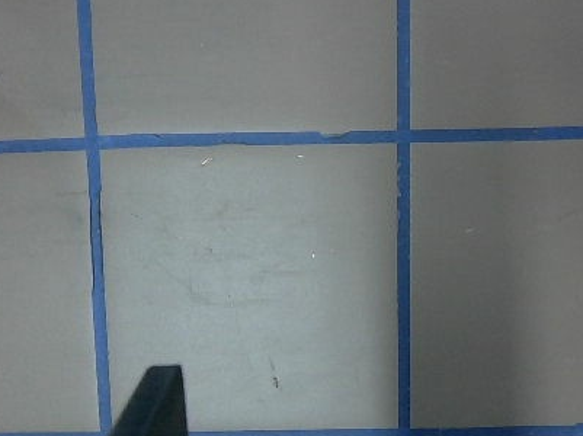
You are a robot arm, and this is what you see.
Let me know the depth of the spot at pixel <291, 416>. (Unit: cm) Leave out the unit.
55.0
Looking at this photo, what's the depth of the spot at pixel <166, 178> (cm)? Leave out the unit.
53.6
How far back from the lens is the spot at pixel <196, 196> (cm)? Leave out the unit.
53.5
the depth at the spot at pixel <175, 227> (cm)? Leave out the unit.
54.0
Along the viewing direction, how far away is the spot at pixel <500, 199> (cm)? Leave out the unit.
51.8
